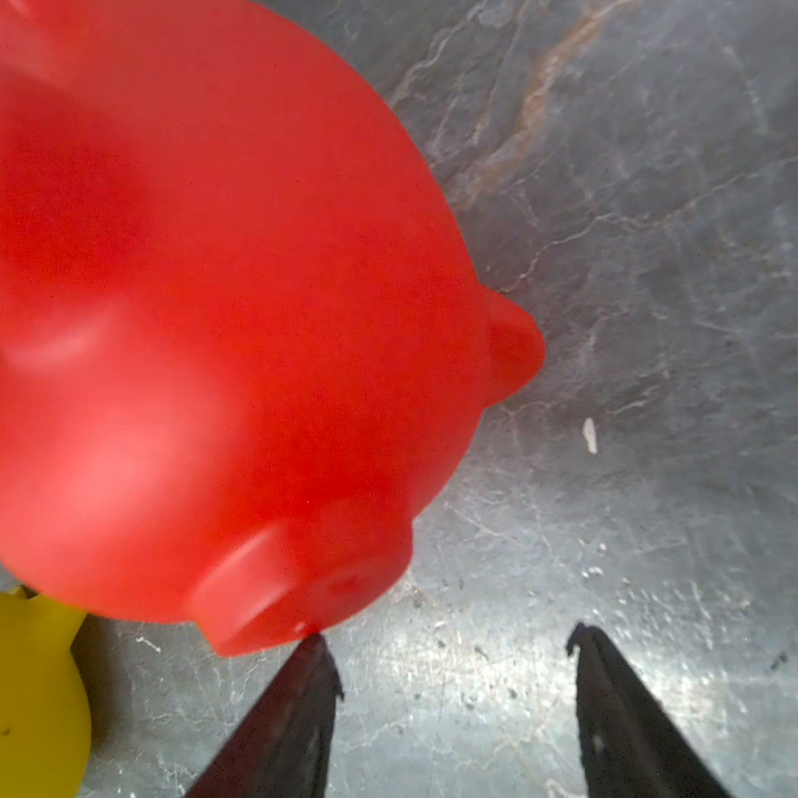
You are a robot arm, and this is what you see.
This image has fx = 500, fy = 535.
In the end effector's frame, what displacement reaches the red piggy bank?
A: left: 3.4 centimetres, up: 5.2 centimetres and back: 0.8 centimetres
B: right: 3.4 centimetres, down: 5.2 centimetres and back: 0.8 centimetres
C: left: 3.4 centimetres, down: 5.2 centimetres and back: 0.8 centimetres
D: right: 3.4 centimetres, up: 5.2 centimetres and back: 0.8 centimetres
A
